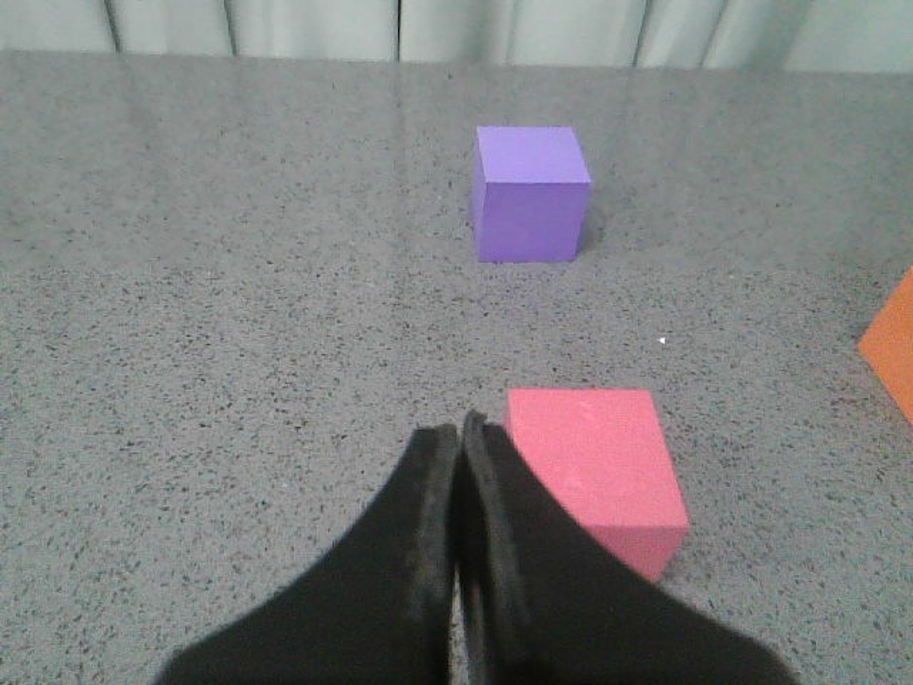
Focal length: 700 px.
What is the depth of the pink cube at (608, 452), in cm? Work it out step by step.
Real span ~ 7.3 cm
Edge pixels: (554, 389), (682, 539)
Span in the image = sqrt((682 - 554)**2 + (539 - 389)**2) = 197 px
Distance = focal length * real span / span in the image = 700 * 7.3 / 197 = 25.9 cm
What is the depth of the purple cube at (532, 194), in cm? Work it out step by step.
Real span ~ 8.1 cm
Edge pixels: (532, 127), (532, 260)
Span in the image = 260 - 127 = 133 px
Distance = focal length * real span / span in the image = 700 * 8.1 / 133 = 42.6 cm
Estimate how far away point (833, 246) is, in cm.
46.2
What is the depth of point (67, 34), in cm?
59.1
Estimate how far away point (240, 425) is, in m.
0.338
